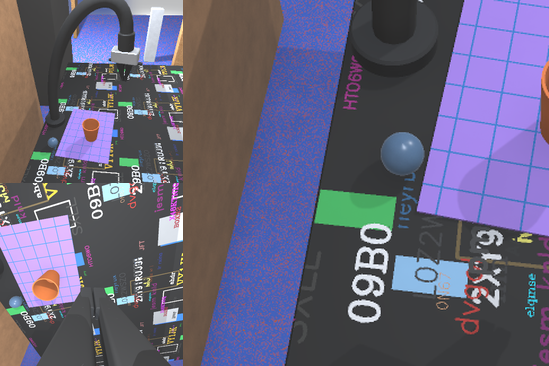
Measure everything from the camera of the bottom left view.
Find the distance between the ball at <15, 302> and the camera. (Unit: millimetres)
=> 333 millimetres
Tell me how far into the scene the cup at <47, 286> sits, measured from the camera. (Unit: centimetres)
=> 32.6 centimetres
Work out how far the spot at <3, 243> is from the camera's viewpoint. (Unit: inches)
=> 11.1 inches
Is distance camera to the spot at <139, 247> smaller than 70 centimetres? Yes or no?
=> yes
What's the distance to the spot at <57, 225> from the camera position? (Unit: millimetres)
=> 279 millimetres
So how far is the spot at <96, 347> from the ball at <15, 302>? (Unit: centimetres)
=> 42.6 centimetres
